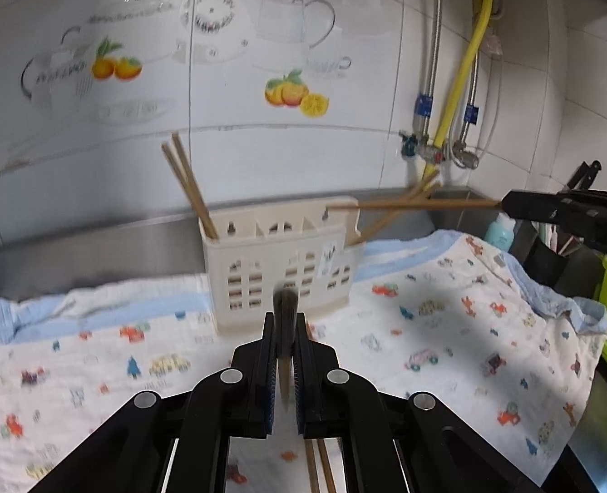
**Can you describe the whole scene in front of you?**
A cream plastic holder with slots in its sides stands on a white cloth printed with small colourful vehicles and trees, with wooden sticks leaning out of it. Behind it is a white tiled wall decorated with fruit pictures, with pipes and a yellow hose at the right. Dark gripper fingers reach in from the bottom, and another dark gripper holds a thin stick at the right.

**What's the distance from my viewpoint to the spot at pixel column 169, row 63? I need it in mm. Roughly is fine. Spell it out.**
two hundred fifty-four millimetres

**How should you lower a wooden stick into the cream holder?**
Upright, gently, from above.

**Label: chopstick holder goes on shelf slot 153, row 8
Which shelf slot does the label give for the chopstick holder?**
Slot 153.

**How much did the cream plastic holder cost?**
I can't tell its price from the photo.

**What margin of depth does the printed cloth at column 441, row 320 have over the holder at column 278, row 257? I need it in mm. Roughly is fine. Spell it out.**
one hundred two millimetres

